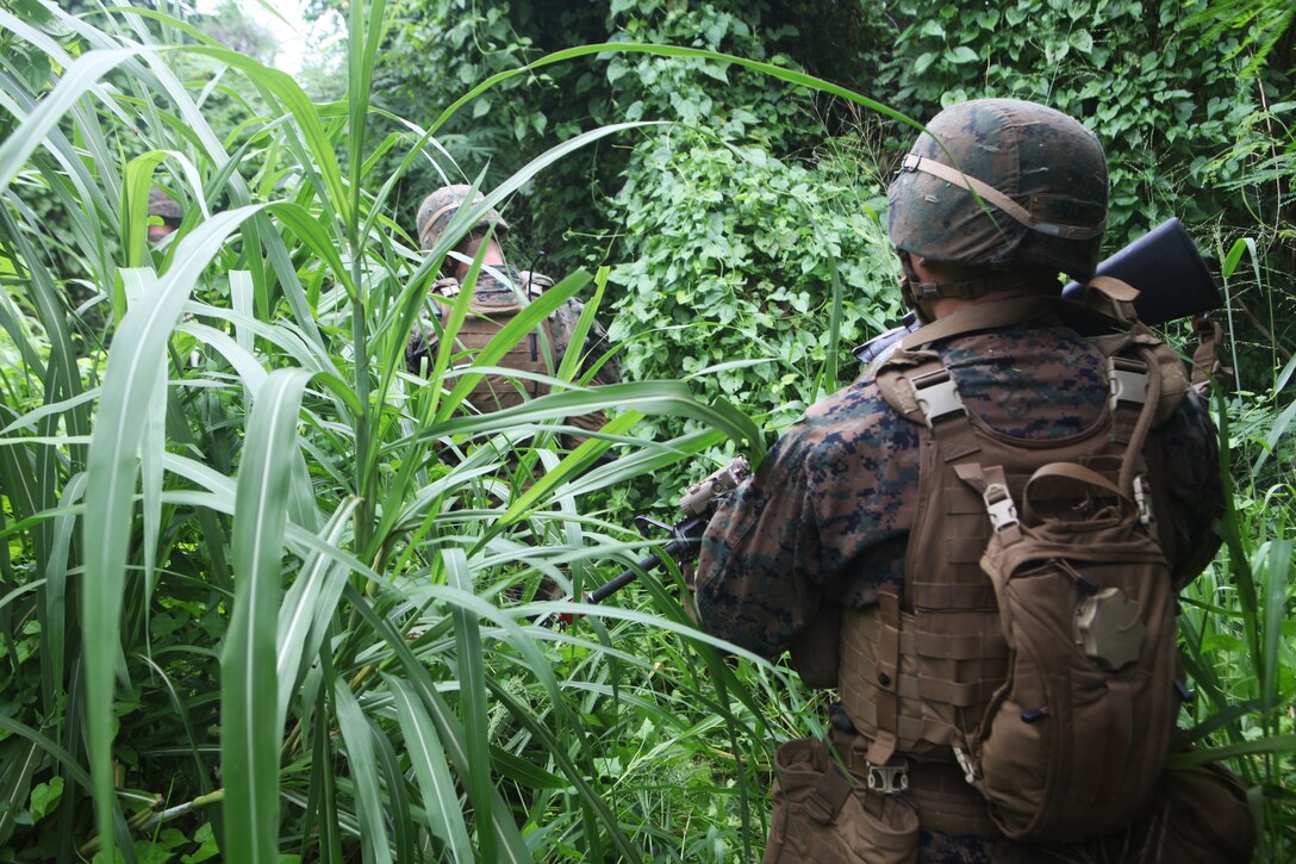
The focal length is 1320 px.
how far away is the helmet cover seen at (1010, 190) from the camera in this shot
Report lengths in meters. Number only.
1.53
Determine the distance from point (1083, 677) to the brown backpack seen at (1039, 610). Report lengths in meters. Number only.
0.08
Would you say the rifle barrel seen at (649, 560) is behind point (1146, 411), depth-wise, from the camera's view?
Yes
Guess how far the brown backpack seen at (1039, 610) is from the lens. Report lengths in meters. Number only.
1.34
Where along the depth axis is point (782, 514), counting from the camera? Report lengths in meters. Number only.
1.54
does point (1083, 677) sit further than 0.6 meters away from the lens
Yes
